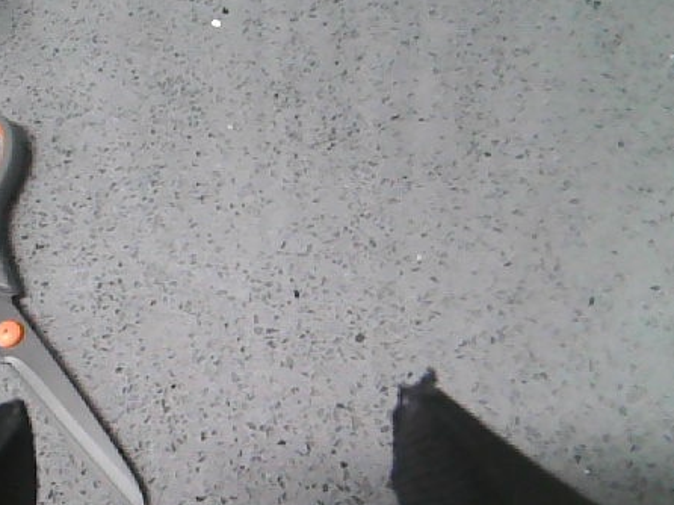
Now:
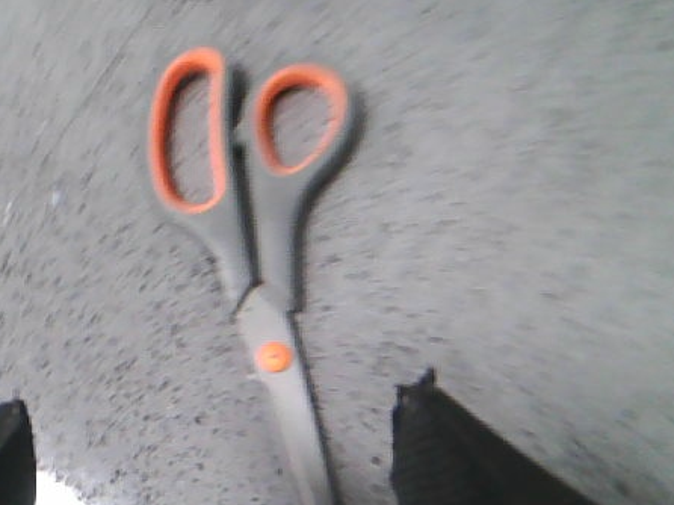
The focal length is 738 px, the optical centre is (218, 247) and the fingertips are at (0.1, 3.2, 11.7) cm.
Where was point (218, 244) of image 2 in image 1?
out of view
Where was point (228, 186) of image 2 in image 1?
out of view
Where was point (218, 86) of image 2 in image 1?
out of view
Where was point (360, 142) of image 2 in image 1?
[32, 160]
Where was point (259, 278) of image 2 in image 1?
out of view
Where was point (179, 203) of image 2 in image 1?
out of view
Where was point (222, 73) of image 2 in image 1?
out of view
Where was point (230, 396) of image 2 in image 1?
out of view
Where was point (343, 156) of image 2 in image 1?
[22, 171]
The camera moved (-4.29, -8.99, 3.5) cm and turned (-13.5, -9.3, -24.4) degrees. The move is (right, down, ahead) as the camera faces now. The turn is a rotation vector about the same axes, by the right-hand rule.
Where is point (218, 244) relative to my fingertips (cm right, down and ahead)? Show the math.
In image 1: out of view, so can't triangulate
Depth by eye ≈ 25.0 cm
Right of the camera = (x - centre x) * depth / focal length = (218 - 218) * 25.0 / 738 = 0.0 cm
Down from the camera = (y - centre y) * depth / focal length = (244 - 247) * 25.0 / 738 = -0.1 cm
From the fingertips = (right, down, depth) - fingertips = (0.0, -0.1, 25.0) - (0.1, 3.2, 11.7) = (-0.1, -3.3, 13.3) cm
Between the fingers? no
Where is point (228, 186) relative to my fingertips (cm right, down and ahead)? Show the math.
In image 1: out of view, so can't triangulate
Depth by eye ≈ 25.6 cm
Right of the camera = (x - centre x) * depth / focal length = (228 - 218) * 25.6 / 738 = 0.3 cm
Down from the camera = (y - centre y) * depth / focal length = (186 - 247) * 25.6 / 738 = -2.1 cm
From the fingertips = (right, down, depth) - fingertips = (0.3, -2.1, 25.6) - (0.1, 3.2, 11.7) = (0.2, -5.3, 13.9) cm
Between the fingers? no
